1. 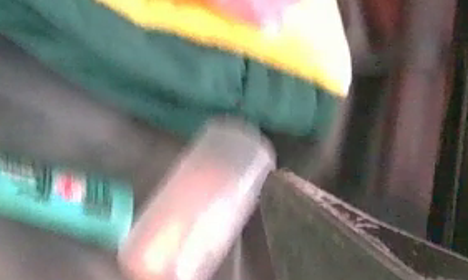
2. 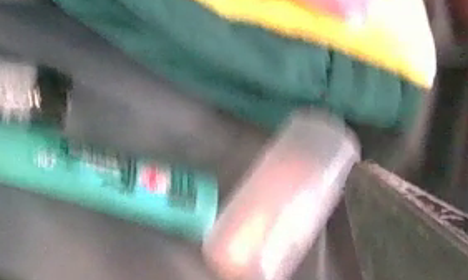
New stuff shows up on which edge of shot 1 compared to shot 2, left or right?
right
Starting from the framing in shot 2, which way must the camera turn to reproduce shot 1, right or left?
right
